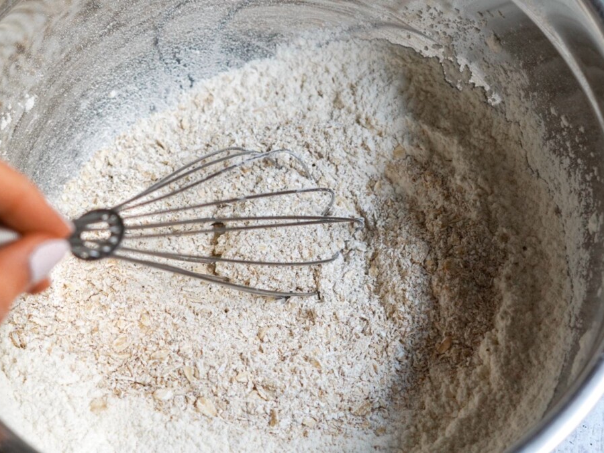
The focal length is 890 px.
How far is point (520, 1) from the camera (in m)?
0.270
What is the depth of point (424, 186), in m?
0.303
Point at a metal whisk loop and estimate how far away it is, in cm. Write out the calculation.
Pixel: (152, 223)
Edge pixels: (72, 235), (360, 220)
Size in pixels = √((360 − 72)² + (235 − 220)²) = 288 px
True size ≈ 9.5 cm
Depth = focal length × true size ÷ size in pixels = 890 × 9.5 ÷ 288 = 29.4 cm
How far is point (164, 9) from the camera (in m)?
0.300
